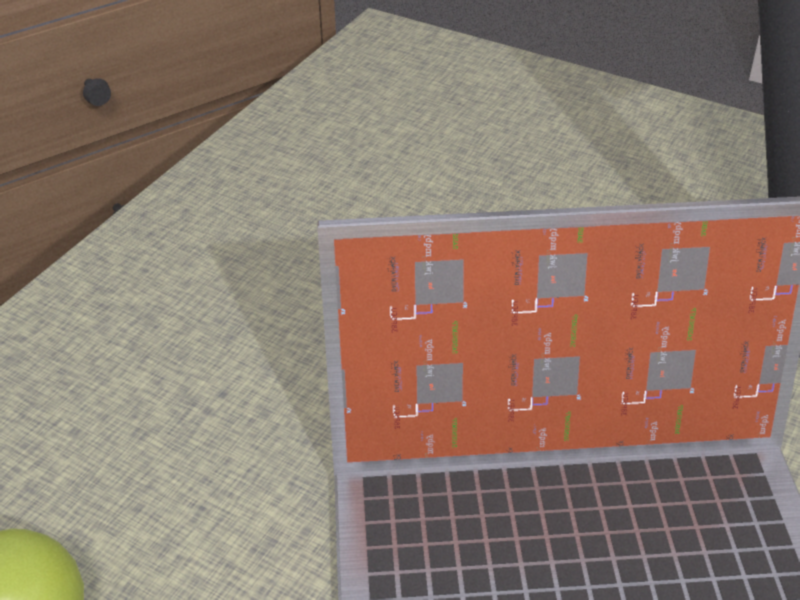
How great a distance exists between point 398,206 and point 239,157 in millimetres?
164

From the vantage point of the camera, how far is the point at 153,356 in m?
0.835

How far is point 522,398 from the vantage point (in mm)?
715

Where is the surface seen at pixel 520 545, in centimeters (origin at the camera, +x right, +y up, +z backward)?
(7.5, -15.2, -69.2)

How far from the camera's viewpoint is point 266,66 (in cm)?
124.5

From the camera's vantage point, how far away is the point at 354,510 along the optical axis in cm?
71.4

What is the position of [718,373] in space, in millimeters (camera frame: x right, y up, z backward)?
(204, -47, -715)

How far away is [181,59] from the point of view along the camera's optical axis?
117.7 cm

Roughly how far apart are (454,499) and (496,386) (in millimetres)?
79

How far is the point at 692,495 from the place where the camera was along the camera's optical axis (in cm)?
71.9

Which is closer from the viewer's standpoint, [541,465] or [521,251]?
[521,251]

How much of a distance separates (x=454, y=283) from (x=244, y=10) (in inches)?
24.84

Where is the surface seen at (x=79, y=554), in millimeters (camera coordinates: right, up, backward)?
(-202, -161, -705)

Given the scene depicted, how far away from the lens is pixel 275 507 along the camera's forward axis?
73.1 cm

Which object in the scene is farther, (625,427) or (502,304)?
(625,427)

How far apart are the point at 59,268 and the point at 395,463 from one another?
35.2 cm

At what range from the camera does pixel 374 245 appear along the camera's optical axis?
2.134 ft

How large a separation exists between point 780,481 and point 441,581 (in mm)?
235

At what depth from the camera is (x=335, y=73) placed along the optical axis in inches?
44.55

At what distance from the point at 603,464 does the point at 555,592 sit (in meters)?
0.106
